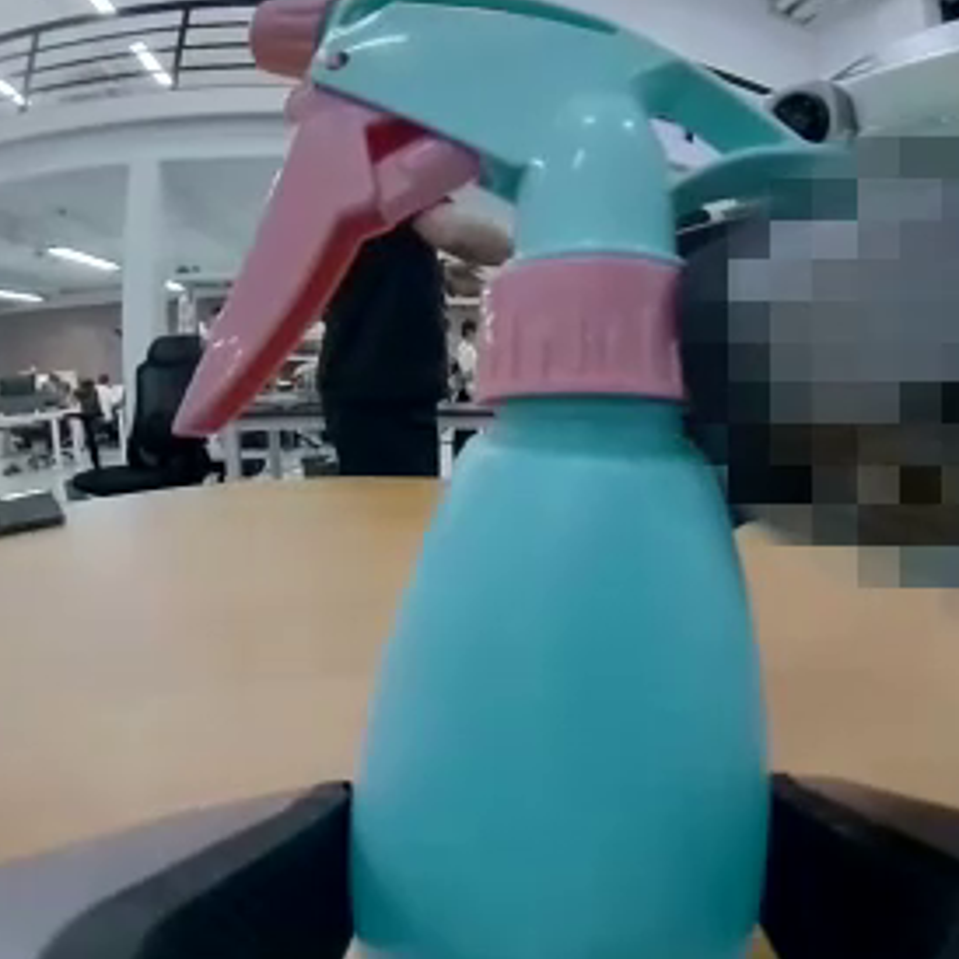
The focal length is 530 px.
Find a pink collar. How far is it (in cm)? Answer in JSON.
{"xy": [572, 327], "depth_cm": 6.5}
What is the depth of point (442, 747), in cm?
6.5
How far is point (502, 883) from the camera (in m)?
0.060
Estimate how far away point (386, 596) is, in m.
0.325
